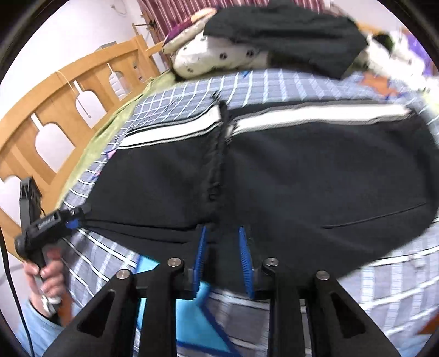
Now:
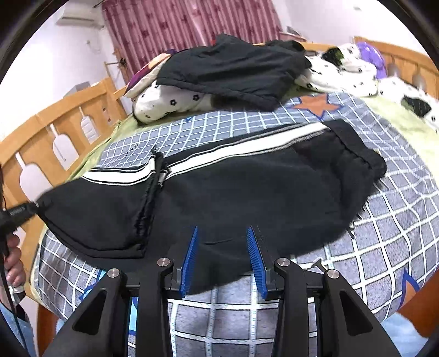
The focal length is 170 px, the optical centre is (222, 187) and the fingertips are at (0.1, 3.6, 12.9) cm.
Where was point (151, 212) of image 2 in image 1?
[222, 176]
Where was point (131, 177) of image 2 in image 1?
[180, 130]
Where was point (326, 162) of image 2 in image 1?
[413, 149]
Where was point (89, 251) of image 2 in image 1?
[127, 228]
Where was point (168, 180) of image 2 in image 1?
[235, 136]
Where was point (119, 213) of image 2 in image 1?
[171, 179]
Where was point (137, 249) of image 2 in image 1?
[208, 230]
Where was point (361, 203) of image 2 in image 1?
out of view
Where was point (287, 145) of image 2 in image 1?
[372, 122]
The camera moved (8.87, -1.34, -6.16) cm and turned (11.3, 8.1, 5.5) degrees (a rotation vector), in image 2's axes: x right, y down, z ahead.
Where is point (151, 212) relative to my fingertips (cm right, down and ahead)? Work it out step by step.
In image 1: (222, 176)
Lens distortion: too large to triangulate
Estimated depth ≈ 24.6 cm
Right of the camera ≈ -11.2 cm
Down from the camera ≈ 3.9 cm
From the fingertips = (right, down, depth) - fingertips = (-11.2, 3.9, 24.6) - (0.1, 3.6, 12.9) = (-11.3, 0.3, 11.7) cm
Between the fingers? no
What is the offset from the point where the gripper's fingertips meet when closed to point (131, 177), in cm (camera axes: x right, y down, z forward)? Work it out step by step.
In image 1: (180, 130)
Lens distortion: too large to triangulate
Estimated depth ≈ 31.0 cm
Right of the camera ≈ -18.5 cm
Down from the camera ≈ -2.0 cm
From the fingertips = (right, down, depth) - fingertips = (-18.5, -2.0, 31.0) - (0.1, 3.6, 12.9) = (-18.6, -5.6, 18.1) cm
Between the fingers? no
